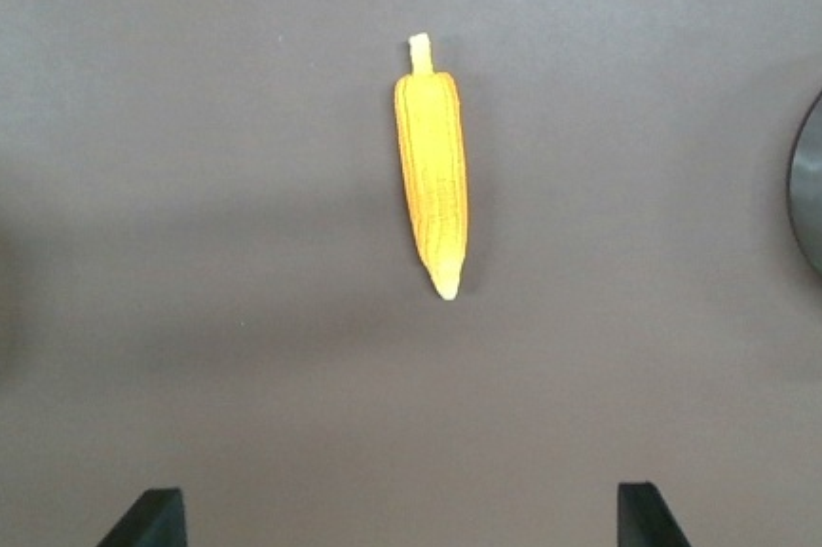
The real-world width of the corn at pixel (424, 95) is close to 4.6 centimetres.
